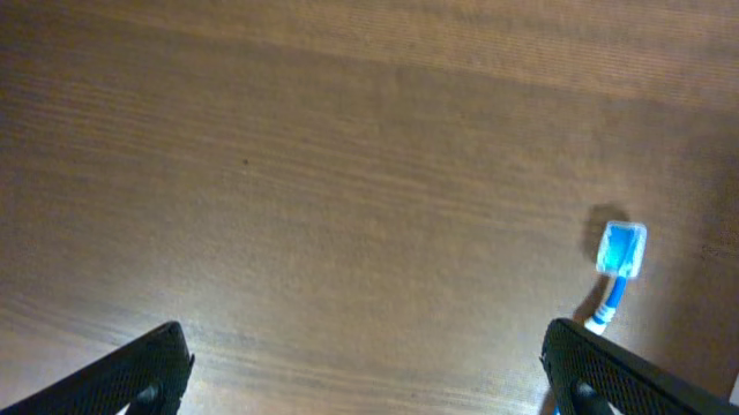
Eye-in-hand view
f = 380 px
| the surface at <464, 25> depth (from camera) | 0.266m |
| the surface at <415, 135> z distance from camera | 0.276m |
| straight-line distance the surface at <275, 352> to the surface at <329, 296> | 0.066m |
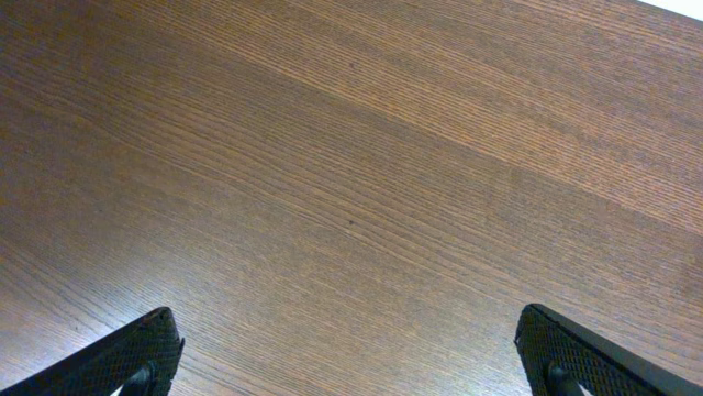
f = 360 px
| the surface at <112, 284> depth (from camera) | 0.318m |
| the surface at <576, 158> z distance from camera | 0.278m |
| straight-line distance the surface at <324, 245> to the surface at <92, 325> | 0.226m |
